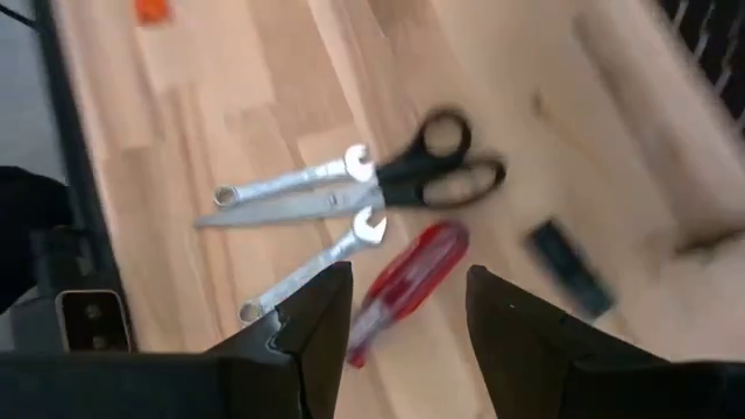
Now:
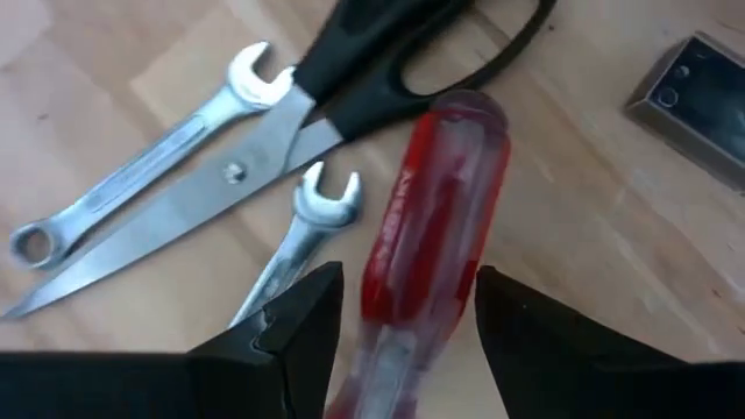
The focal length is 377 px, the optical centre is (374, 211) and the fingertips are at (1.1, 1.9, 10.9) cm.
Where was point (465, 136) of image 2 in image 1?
[448, 235]
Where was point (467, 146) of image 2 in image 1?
[448, 238]
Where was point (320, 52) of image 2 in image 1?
[391, 167]
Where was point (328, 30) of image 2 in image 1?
[398, 161]
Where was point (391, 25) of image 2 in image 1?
[426, 167]
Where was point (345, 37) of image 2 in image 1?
[404, 165]
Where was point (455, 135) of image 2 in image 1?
[444, 234]
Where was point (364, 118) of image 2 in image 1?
[399, 199]
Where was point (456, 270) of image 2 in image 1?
[420, 289]
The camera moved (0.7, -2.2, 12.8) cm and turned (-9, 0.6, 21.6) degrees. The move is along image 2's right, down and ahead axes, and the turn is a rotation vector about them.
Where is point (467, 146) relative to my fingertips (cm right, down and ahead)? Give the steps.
In image 1: (448, 238)
Lens distortion: small, but the shift is too small to rely on once the turn is undone
Depth by eye ≈ 9.8 cm
Right of the camera = (x - centre x) * depth / focal length = (467 - 374) * 9.8 / 377 = 2.4 cm
Down from the camera = (y - centre y) * depth / focal length = (146 - 211) * 9.8 / 377 = -1.7 cm
Offset = (right, down, depth) - fingertips = (2.4, -1.7, 9.8) - (1.1, 1.9, 10.9) = (1.3, -3.6, -1.1) cm
Between the fingers? no
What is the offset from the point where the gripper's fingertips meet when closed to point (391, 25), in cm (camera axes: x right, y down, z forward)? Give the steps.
In image 1: (426, 167)
Lens distortion: small
With the camera's turn undone = (426, 167) rotated by (9, -0.6, -21.6) degrees = (392, 91)
Shift in y = 91 - 25 = 66 px
Pixels from centre = 91 - 211 = -120 px
Depth = (focal length * move down - pixels from centre * move ahead) / shift = (377 * (-2.2) - (-120) * 12.8) / 66 = (-829.4 - (-1536)) / 66 = 706.6 / 66 = 10.7 cm
Right of the camera = (x - centre x) * depth / focal length = (391 - 374) * 10.7 / 377 = 0.5 cm
Down from the camera = (y - centre y) * depth / focal length = (25 - 211) * 10.7 / 377 = -5.3 cm
Offset = (right, down, depth) - fingertips = (0.5, -5.3, 10.7) - (1.1, 1.9, 10.9) = (-0.6, -7.2, -0.2) cm
Between the fingers? no
